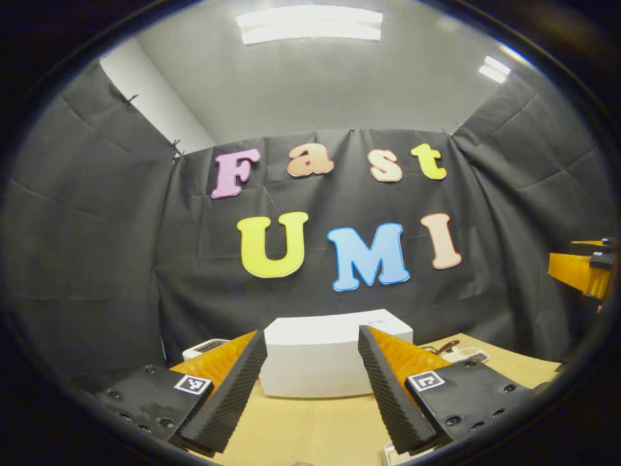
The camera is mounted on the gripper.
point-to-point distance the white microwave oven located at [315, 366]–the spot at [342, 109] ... 2733 millimeters.
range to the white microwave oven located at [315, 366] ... 444 millimeters.
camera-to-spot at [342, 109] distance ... 2106 millimeters.
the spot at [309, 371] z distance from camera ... 442 millimeters.
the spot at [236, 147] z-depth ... 1236 millimeters.
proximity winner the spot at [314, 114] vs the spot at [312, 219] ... The spot at [312, 219].
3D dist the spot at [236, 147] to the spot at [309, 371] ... 1438 millimeters.
